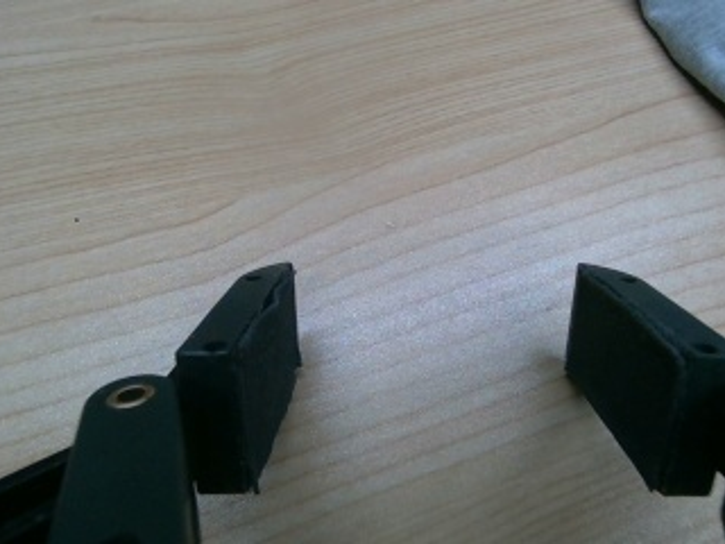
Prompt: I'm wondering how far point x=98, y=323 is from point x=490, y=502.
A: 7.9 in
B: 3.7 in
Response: B

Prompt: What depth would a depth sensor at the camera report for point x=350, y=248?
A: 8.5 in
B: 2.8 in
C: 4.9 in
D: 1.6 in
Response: C

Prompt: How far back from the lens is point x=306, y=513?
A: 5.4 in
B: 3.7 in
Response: B

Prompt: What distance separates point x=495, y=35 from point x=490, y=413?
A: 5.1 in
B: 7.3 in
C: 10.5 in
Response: A

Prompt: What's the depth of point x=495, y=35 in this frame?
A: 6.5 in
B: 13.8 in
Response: A

